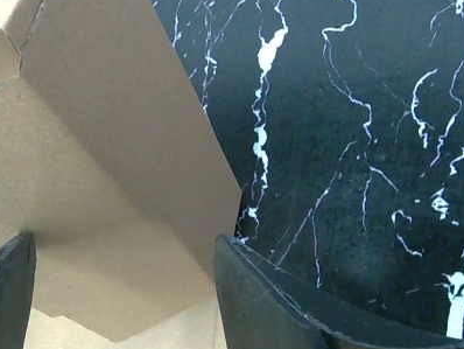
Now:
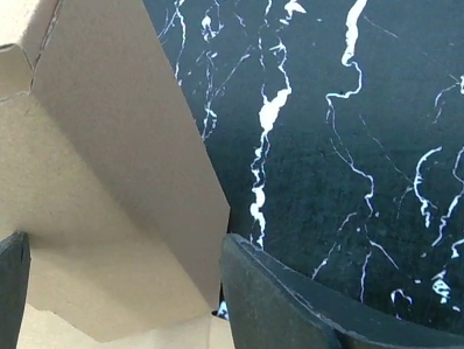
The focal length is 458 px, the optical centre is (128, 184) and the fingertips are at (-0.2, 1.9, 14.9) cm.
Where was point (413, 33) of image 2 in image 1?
out of view
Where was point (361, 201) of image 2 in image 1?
[360, 129]
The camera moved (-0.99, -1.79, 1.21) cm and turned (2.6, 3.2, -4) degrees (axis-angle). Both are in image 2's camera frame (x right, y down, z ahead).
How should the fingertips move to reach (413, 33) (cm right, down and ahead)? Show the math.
Match in image 1: out of view, so can't triangulate
Depth by eye: about 24.4 cm
Right of the camera: about 15.4 cm
Down from the camera: about -8.2 cm
Offset = (right, down, depth) - fingertips = (15.4, -8.2, 24.4) - (-0.2, 1.9, 14.9) = (15.6, -10.1, 9.5) cm
If I closed now, would that point be between the fingertips? no
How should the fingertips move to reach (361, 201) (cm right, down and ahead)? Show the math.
Match in image 1: (360, 129)
Lens distortion: small
Corrected for the turn = (360, 129) rotated by (-2.6, -3.2, 4) degrees = (330, 166)
Shift in y = 166 - 201 = -35 px
Pixels from centre = 166 - 184 = -18 px
Depth = (focal length * move down - pixels from centre * move ahead) / shift = (458 * (-1.79) - (-18) * 1.21) / (-35) = (-819.82 - (-21.78)) / (-35) = -798.04 / (-35) = 22.8 cm
Right of the camera = (x - centre x) * depth / focal length = (361 - 128) * 22.8 / 458 = 11.6 cm
Down from the camera = (y - centre y) * depth / focal length = (201 - 184) * 22.8 / 458 = 0.8 cm
Offset = (right, down, depth) - fingertips = (11.6, 0.8, 22.8) - (-0.2, 1.9, 14.9) = (11.8, -1.1, 7.9) cm
If I closed now, would that point be between the fingertips? no
